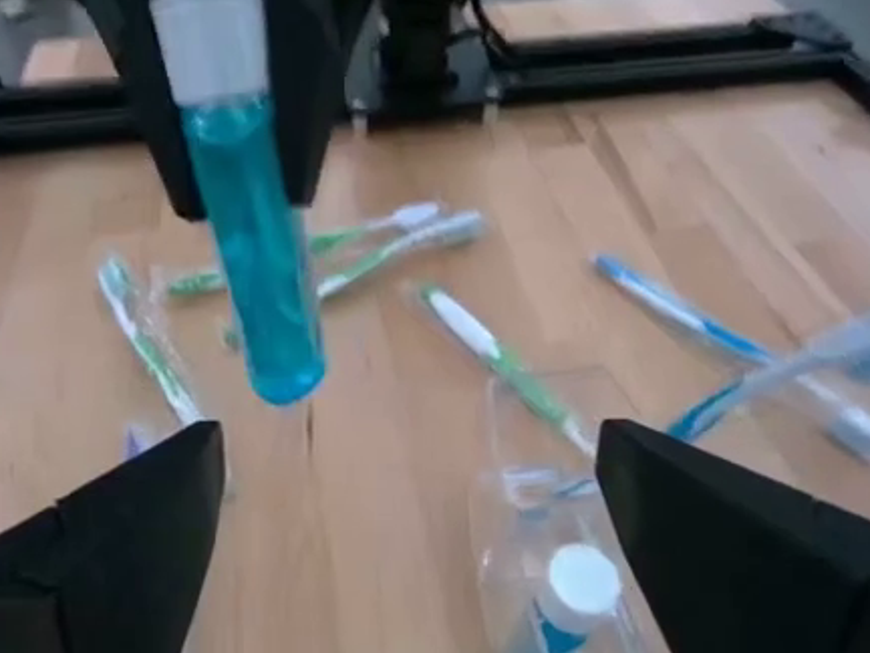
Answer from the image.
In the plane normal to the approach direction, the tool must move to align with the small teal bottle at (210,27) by 4cm to the left and 7cm up.
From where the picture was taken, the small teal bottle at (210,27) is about 13cm away.
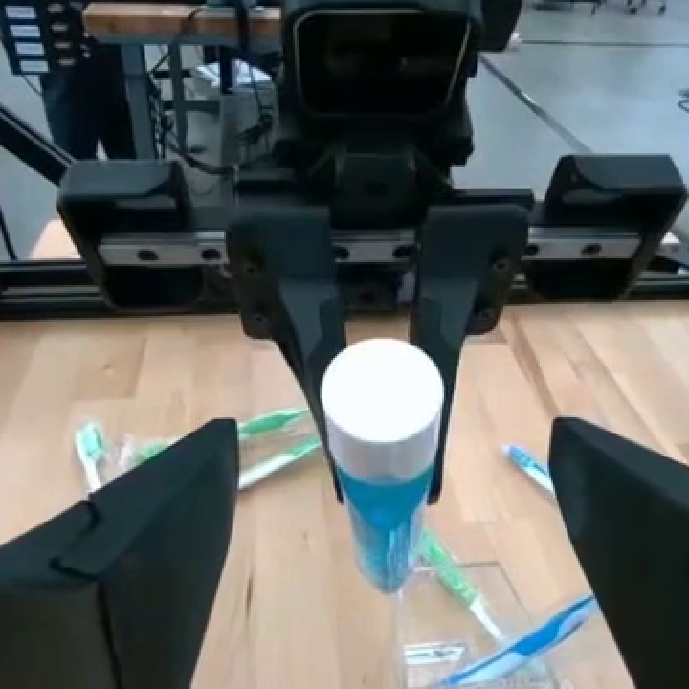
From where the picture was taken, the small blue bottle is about 12cm away.
